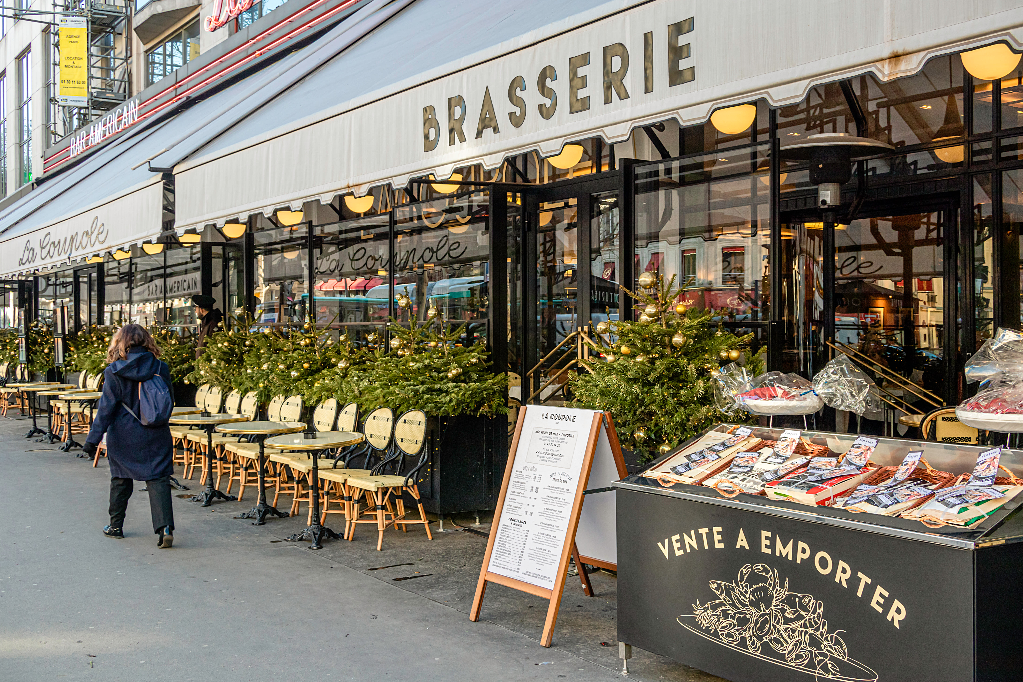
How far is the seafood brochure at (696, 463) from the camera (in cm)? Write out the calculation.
Opposite edges: (671, 470), (716, 452)
Real size ≈ 24.7 cm
Size in the image = √((716 - 671)² + (470 - 452)²) = 48 px
Focal length ≈ 880 px
Depth = focal length × real size / size in the image = 880 × 24.7 / 48 = 452.8 cm
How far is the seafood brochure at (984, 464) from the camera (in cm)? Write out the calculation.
Opposite edges: (993, 447), (982, 486)
Real size ≈ 16.6 cm
Size in the image = √((993 - 982)² + (486 - 447)²) = 41 px
Depth = focal length × real size / size in the image = 880 × 16.6 / 41 = 356.3 cm
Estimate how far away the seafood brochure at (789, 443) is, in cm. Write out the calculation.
Opposite edges: (798, 430), (784, 460)
Real size ≈ 16.4 cm
Size in the image = √((798 - 784)² + (460 - 430)²) = 33 px
Depth = focal length × real size / size in the image = 880 × 16.4 / 33 = 437.3 cm
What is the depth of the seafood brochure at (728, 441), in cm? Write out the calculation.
Opposite edges: (713, 452), (749, 428)
Real size ≈ 22.9 cm
Size in the image = √((749 - 713)² + (452 - 428)²) = 43 px
Depth = focal length × real size / size in the image = 880 × 22.9 / 43 = 468.7 cm
